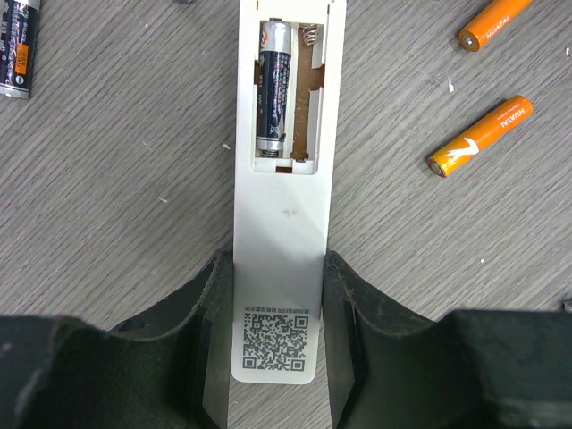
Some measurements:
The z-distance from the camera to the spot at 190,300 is 9 centimeters.
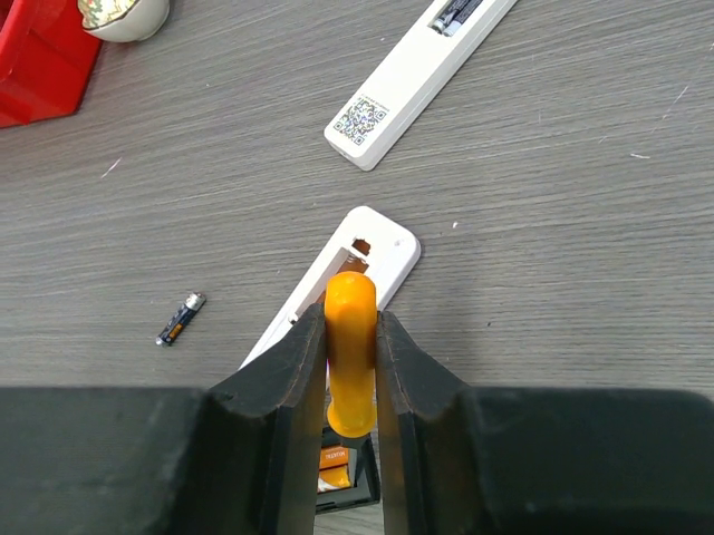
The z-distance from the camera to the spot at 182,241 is 32 centimeters.
